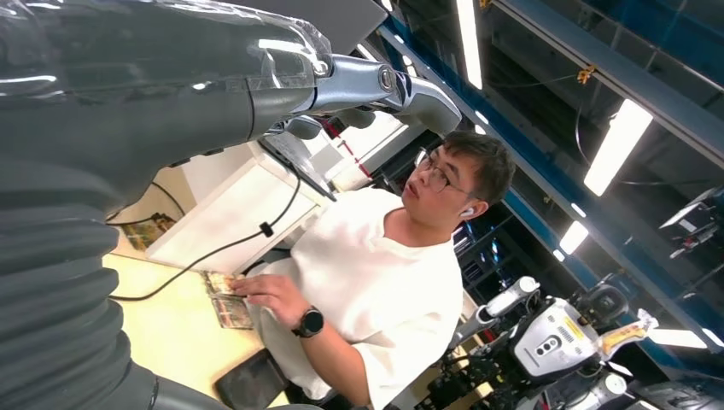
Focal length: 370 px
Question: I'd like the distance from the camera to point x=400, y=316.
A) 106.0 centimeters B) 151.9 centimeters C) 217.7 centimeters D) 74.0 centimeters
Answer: D

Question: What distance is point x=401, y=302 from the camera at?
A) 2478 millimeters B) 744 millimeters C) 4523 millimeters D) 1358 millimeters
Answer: B

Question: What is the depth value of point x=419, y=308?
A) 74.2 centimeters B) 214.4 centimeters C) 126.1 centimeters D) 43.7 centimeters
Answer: A

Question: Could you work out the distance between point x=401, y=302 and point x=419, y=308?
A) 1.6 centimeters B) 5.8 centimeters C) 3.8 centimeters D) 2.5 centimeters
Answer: C

